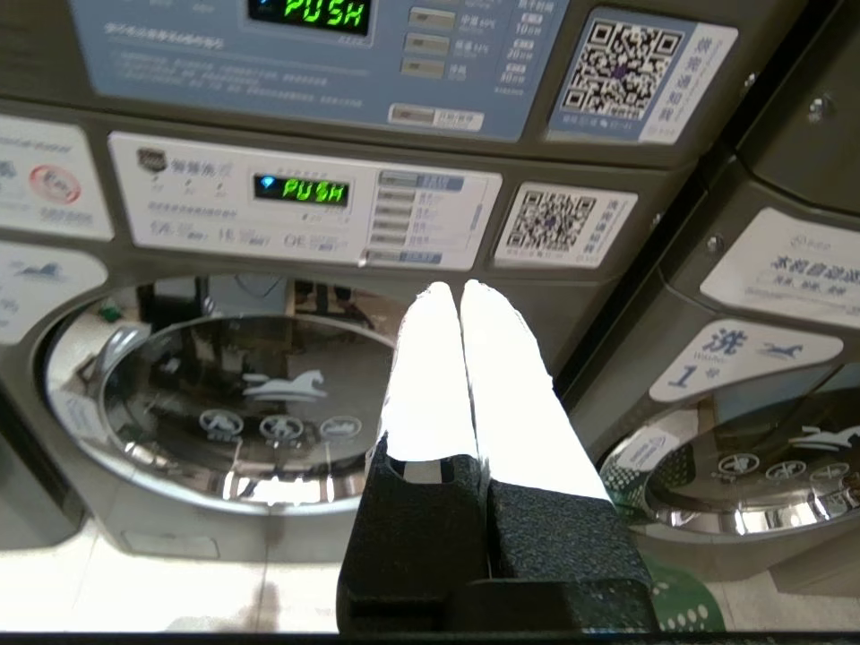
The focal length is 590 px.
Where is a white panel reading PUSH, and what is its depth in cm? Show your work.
Position in the image: (303, 190)
Opposite edges: (122, 188), (484, 227)
Apparent size = √((484 - 122)² + (227 - 188)²) = 364 px
Actual size ≈ 27.6 cm
Depth = focal length · actual size / apparent size = 590 · 27.6 / 364 = 44.7 cm
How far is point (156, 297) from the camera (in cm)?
53.4
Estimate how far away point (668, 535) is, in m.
0.99
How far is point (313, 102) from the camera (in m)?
0.38
